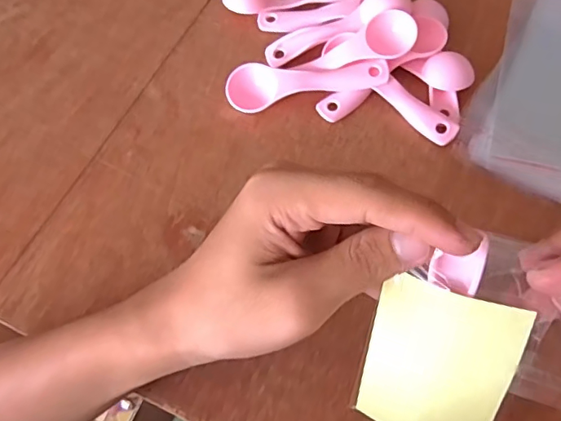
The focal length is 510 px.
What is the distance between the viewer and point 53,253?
331 millimetres

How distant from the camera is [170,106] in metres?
0.38

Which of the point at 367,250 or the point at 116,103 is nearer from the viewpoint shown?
the point at 367,250

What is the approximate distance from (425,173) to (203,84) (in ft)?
0.58

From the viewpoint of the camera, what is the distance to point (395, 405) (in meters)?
0.25

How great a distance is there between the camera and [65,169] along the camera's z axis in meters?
0.35

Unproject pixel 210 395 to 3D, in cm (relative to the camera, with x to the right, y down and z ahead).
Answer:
(-3.9, 10.3, 29.4)

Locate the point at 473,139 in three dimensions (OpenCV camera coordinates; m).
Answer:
(0.135, -0.050, 0.348)

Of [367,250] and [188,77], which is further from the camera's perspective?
[188,77]

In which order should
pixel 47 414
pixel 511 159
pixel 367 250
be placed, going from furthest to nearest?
pixel 511 159
pixel 47 414
pixel 367 250

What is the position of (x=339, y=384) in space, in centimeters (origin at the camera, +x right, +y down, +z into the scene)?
(3.4, 9.8, 29.3)

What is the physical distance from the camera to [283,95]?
1.191 ft

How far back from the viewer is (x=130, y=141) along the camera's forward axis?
14.33 inches

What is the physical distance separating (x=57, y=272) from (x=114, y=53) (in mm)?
184

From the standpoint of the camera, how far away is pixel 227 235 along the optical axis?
0.680 ft

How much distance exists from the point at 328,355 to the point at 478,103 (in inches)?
8.16

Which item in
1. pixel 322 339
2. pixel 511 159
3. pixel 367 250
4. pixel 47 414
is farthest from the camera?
pixel 511 159

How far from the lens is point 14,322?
0.32 m

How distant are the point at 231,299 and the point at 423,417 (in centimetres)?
11.3

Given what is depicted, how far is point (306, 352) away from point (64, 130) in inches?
9.20

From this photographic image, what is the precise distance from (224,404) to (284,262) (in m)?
0.13
